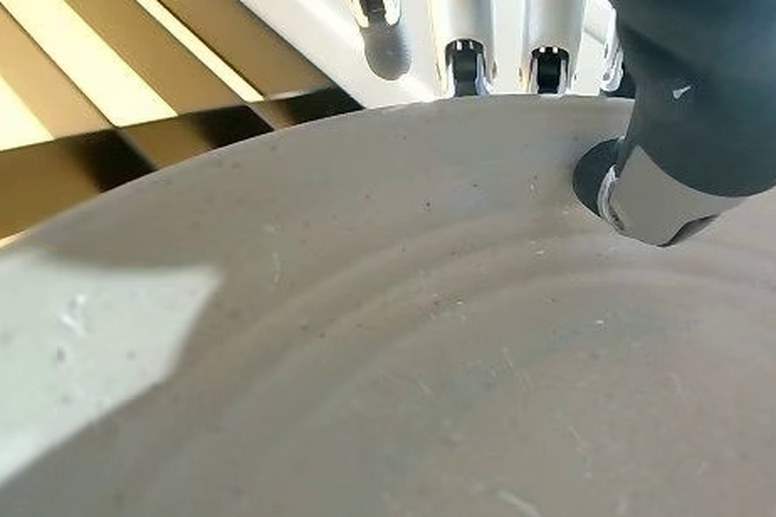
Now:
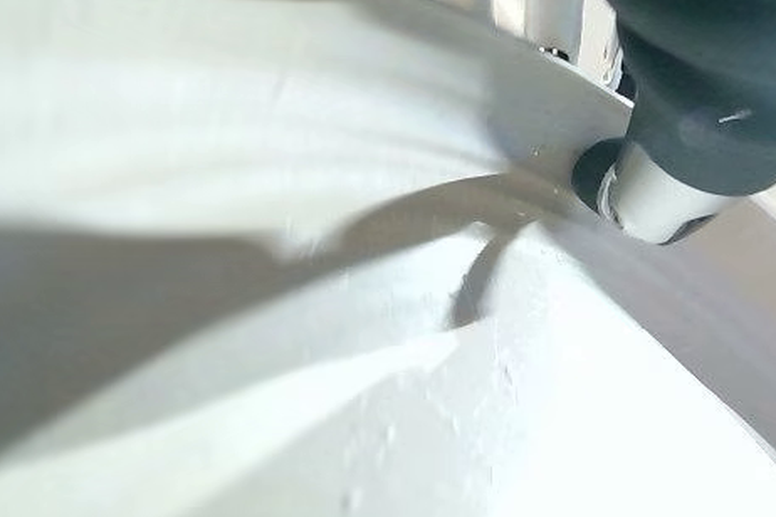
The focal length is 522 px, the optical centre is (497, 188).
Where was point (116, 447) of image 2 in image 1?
out of view
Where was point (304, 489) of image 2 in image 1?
out of view
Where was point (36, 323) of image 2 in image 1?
out of view
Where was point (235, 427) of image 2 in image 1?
out of view
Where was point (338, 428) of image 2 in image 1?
out of view
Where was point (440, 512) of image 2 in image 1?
out of view
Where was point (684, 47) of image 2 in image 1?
on the gripper
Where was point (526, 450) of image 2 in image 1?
out of view
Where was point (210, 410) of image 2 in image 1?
out of view
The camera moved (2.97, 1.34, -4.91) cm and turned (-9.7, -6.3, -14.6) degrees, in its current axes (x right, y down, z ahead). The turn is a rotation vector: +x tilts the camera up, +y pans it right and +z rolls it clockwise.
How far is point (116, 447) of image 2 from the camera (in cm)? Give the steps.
In image 1: out of view, so can't triangulate
Depth ≈ 11.8 cm
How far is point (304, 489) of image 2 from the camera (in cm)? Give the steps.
In image 1: out of view, so can't triangulate
Depth ≈ 12.5 cm
